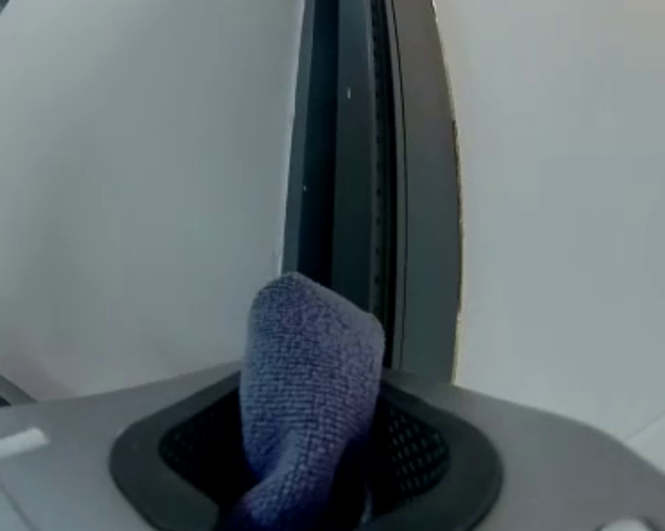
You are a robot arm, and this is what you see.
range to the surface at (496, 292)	158 millimetres
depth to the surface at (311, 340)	77 millimetres
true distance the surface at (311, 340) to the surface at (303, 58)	233 millimetres
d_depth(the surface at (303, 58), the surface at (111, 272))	43 millimetres
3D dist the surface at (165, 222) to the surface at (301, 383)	157 millimetres
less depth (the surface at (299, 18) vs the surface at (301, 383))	The surface at (301, 383)
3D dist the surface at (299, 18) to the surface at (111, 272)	287 millimetres
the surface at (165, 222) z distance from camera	167 millimetres
